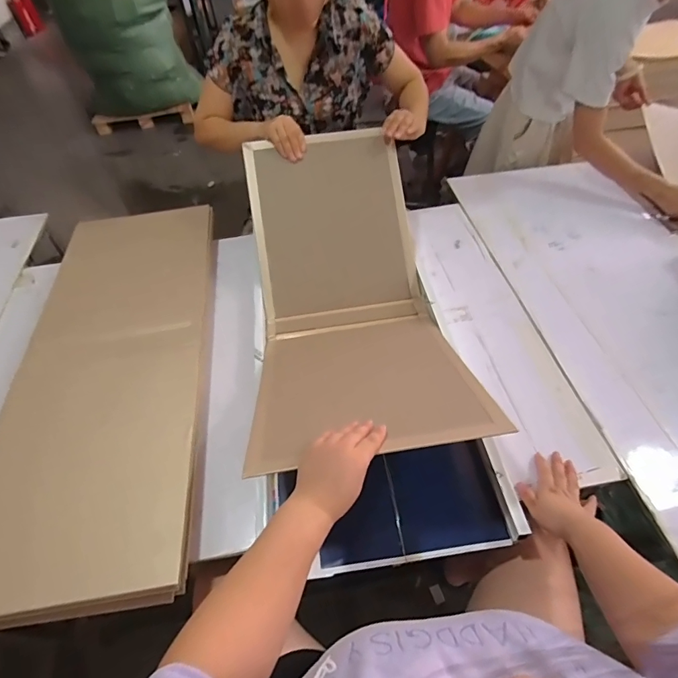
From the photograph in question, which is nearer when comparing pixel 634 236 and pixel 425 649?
pixel 425 649

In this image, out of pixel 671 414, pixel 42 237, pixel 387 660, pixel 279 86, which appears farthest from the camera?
pixel 42 237

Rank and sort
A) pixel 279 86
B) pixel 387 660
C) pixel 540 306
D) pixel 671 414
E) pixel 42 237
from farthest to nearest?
pixel 42 237 → pixel 279 86 → pixel 540 306 → pixel 671 414 → pixel 387 660

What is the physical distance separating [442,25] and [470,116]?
0.37 m

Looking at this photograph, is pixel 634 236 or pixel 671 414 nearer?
pixel 671 414

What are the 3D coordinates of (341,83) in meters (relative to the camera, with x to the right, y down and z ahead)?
(0.006, -0.661, 1.085)

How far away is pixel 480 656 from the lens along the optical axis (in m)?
0.30

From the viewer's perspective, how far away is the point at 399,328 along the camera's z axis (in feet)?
2.91

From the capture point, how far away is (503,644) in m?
0.30

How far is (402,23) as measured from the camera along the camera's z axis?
1.70m

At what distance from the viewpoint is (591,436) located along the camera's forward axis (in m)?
0.74

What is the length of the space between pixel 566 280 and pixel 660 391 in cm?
33.0

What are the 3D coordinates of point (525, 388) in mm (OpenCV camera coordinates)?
(353, 93, 791)

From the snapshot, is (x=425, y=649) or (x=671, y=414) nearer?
(x=425, y=649)

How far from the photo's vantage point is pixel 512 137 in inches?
51.48

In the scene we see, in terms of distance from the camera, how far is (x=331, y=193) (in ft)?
3.33

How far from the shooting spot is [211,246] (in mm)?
1091

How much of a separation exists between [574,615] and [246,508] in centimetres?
51.5

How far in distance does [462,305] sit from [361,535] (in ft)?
1.79

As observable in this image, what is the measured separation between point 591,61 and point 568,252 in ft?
1.49

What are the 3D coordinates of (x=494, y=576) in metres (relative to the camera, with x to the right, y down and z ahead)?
(0.244, 0.373, 0.656)

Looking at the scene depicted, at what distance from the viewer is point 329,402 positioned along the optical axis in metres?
0.68

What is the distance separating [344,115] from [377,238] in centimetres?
39.1
